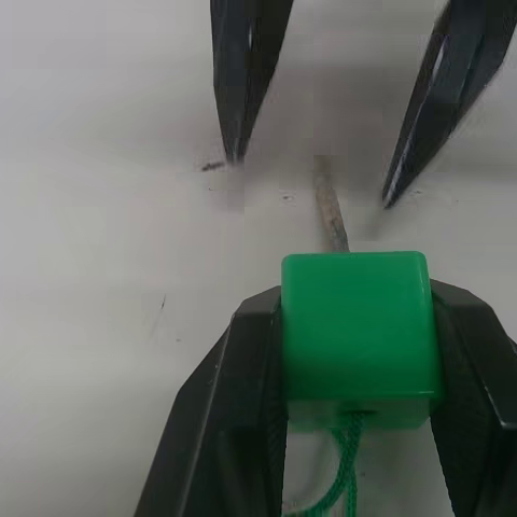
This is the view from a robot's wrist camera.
Prompt: What gripper opening do I need for the lime green block? A rough figure will do.
Response: Roughly 27 mm.

Prompt: For this image, determine the depth of the lime green block. A rough figure will do.
Response: Roughly 75 mm.

